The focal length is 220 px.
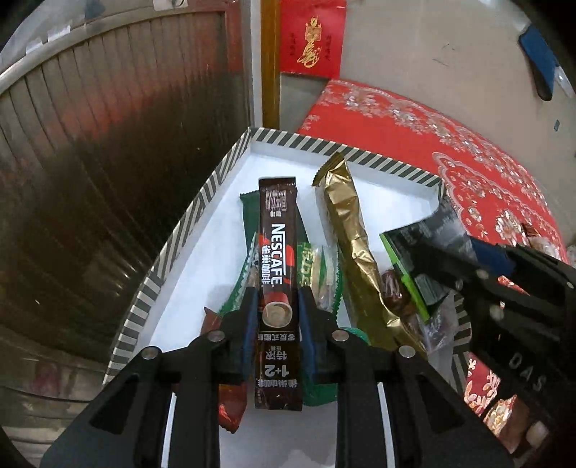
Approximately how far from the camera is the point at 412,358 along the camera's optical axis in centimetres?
6.0

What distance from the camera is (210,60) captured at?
328mm

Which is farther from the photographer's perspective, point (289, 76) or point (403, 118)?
point (289, 76)

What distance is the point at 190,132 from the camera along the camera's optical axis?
0.38m

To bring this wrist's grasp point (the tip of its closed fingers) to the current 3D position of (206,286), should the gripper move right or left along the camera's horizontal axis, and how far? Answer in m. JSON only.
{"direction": "left", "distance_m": 0.052}

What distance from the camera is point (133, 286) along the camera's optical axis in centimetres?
33.6

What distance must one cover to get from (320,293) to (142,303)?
0.11 m

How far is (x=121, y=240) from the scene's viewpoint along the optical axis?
0.29m

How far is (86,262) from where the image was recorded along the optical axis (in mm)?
222

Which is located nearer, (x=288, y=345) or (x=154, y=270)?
(x=288, y=345)

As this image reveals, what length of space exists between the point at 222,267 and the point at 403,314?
0.13m

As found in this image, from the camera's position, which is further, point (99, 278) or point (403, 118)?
point (403, 118)

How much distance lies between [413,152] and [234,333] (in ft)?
1.16

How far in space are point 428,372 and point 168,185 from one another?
0.43 m

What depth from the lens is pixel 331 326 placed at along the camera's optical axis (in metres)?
0.09

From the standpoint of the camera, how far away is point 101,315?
0.26m

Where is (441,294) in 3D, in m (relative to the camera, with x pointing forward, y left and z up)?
(0.099, -0.095, -0.033)

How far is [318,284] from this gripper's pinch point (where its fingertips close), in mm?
27

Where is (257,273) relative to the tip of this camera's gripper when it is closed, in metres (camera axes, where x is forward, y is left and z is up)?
(0.003, 0.012, 0.012)

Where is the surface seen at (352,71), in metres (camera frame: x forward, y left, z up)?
(0.477, -0.217, 0.471)

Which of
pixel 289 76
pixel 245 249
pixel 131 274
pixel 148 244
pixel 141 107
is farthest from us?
pixel 289 76

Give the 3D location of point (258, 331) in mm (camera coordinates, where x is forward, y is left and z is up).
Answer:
(109, 10, -50)

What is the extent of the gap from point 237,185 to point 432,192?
8.54 inches

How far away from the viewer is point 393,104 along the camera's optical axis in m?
0.41

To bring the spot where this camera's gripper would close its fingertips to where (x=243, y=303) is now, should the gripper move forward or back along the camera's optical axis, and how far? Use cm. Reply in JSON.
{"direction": "back", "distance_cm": 2.4}

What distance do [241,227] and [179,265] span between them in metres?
0.06

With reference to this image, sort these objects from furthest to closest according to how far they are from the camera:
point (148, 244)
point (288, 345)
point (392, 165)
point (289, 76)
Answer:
point (289, 76)
point (148, 244)
point (392, 165)
point (288, 345)
